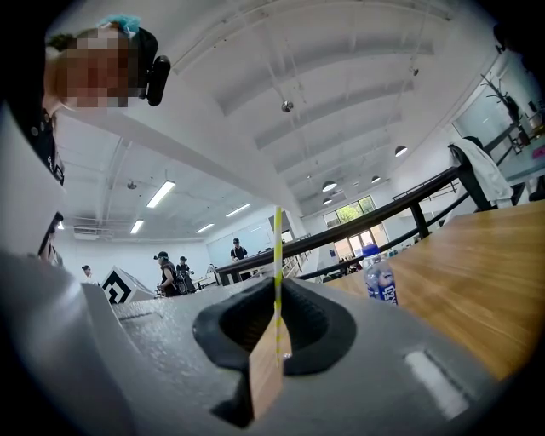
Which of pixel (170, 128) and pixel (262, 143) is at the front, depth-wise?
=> Pixel (170, 128).
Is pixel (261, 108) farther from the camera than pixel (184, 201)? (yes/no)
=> No.
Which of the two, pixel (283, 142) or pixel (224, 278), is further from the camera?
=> Pixel (283, 142).
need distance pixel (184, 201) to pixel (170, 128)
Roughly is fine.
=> 4.1 m.
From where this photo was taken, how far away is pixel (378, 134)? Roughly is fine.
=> 3.9 m.
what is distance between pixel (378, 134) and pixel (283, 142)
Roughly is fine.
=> 4.1 m.
